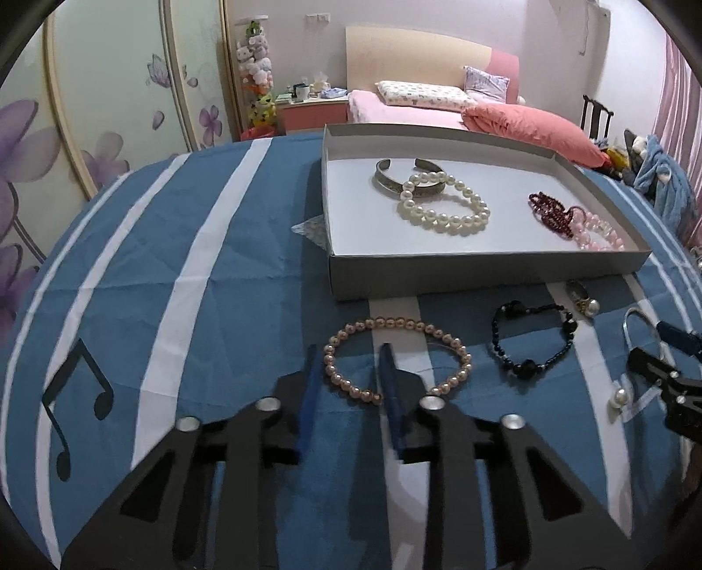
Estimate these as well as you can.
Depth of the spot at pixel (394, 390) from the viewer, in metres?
0.09 m.
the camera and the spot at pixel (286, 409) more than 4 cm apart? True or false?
True.
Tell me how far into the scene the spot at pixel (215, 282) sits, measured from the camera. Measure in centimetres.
16 cm.
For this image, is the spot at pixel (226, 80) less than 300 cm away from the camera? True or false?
True.
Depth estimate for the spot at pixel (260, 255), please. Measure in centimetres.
17 cm.
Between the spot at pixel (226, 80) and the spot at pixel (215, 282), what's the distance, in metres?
2.10 m.
